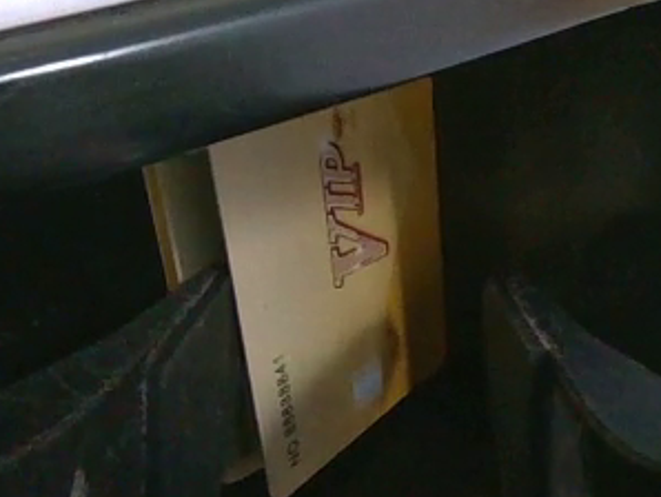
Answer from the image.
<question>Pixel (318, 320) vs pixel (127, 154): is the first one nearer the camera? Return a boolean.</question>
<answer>false</answer>
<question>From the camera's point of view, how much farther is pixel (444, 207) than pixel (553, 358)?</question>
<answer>about 3.1 inches</answer>
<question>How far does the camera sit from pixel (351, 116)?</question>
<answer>about 6.0 inches</answer>
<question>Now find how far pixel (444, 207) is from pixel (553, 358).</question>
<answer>about 3.2 inches</answer>
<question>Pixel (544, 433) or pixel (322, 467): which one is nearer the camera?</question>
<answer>pixel (544, 433)</answer>
